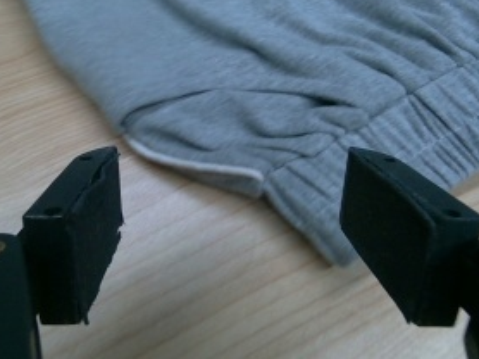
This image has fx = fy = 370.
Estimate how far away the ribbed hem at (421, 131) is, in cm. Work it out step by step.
Actual size ≈ 4.2 cm
Endpoints: (403, 98), (452, 186)
Size in the image = sqrt((452 - 403)^2 + (186 - 98)^2) = 101 px
Depth = focal length * actual size / size in the image = 370 * 4.2 / 101 = 15.4 cm
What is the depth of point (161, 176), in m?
0.15
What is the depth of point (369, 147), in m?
0.15
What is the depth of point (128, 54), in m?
0.18
